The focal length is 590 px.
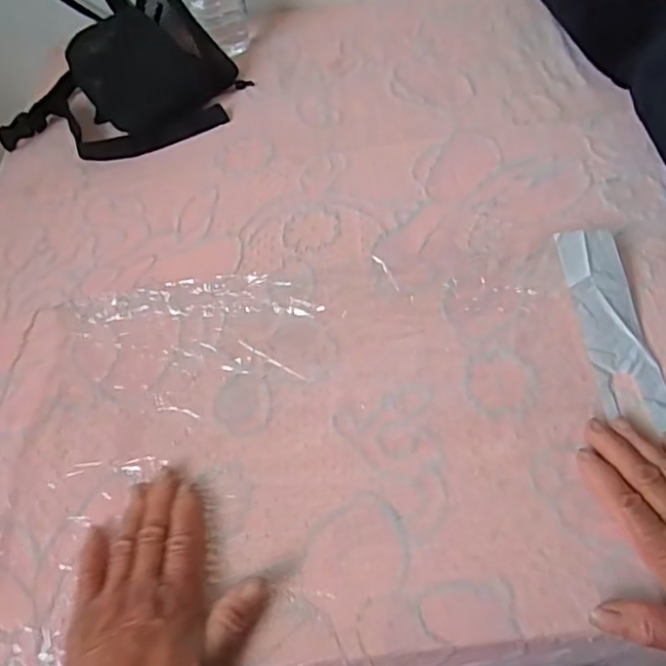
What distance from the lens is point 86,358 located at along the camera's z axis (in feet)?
1.568

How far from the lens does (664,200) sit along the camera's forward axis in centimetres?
52.2

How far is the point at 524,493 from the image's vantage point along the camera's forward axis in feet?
1.254

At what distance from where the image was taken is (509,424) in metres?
0.413

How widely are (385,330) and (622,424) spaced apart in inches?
7.18

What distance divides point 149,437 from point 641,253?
1.387 ft

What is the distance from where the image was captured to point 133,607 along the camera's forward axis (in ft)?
1.124

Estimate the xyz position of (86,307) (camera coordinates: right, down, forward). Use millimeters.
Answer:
(-212, -22, 515)

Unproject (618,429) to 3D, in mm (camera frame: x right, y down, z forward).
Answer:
(193, 65, 391)

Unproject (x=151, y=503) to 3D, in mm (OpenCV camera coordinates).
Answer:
(-120, 113, 395)

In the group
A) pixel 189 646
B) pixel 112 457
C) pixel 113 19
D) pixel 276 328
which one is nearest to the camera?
pixel 189 646

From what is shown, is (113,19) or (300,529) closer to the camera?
(300,529)

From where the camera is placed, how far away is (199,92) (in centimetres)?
68.2

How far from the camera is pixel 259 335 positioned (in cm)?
48.1

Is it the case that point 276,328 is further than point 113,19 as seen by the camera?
No

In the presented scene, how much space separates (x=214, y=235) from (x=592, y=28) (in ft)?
1.510

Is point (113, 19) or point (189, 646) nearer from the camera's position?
point (189, 646)

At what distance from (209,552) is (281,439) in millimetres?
89

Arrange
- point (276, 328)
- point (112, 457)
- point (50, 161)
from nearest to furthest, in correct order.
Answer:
point (112, 457), point (276, 328), point (50, 161)

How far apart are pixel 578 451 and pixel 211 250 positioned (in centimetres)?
35.6

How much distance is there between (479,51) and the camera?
0.699 m

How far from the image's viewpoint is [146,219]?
58.5 cm

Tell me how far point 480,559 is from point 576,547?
59 millimetres
